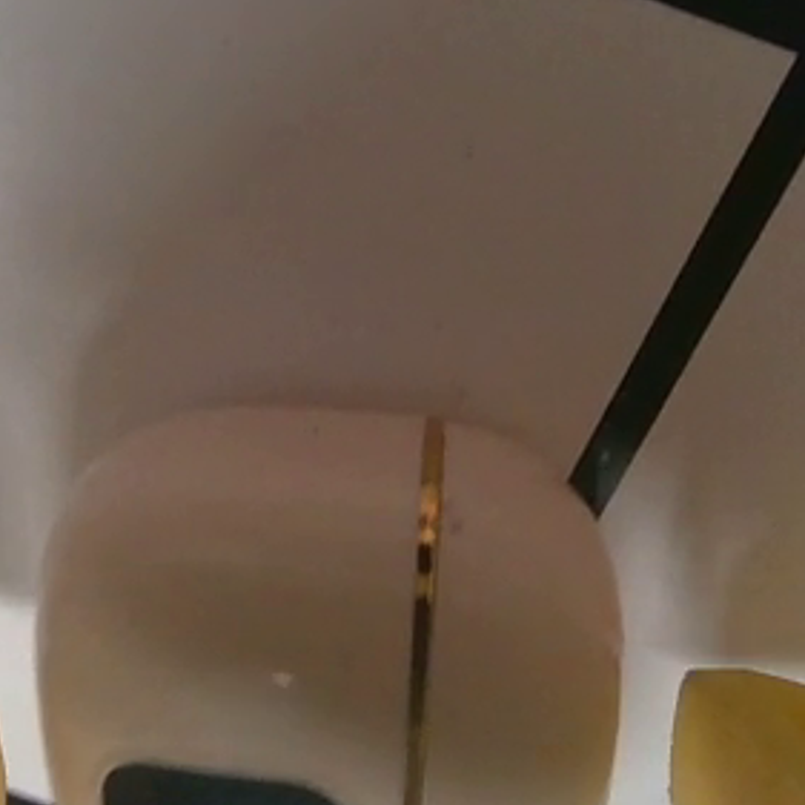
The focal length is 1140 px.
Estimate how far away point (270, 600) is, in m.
0.074
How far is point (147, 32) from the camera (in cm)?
8.0
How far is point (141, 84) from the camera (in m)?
0.082
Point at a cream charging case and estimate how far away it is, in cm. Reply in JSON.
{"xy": [307, 597], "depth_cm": 7.4}
